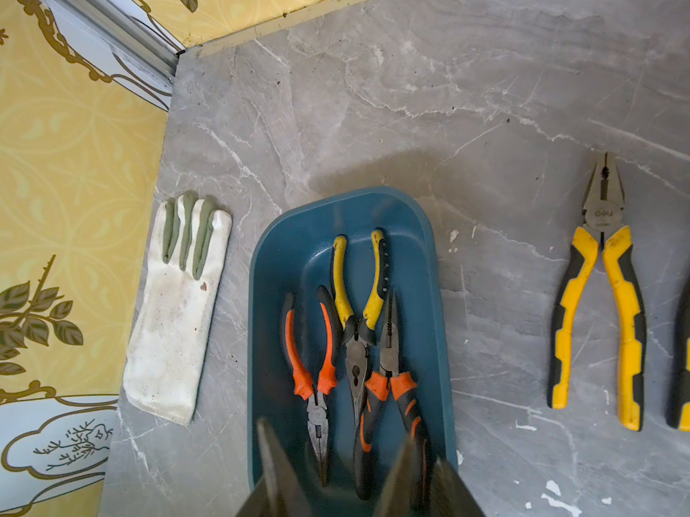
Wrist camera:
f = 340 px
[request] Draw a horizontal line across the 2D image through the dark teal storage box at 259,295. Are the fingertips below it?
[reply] Yes.
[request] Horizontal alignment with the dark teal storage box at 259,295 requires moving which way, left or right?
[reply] Left.
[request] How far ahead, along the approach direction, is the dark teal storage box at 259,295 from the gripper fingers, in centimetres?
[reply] 20.1 cm.
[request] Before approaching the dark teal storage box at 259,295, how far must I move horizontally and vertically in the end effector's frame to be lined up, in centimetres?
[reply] 8.3 cm to the left, 5.3 cm down.
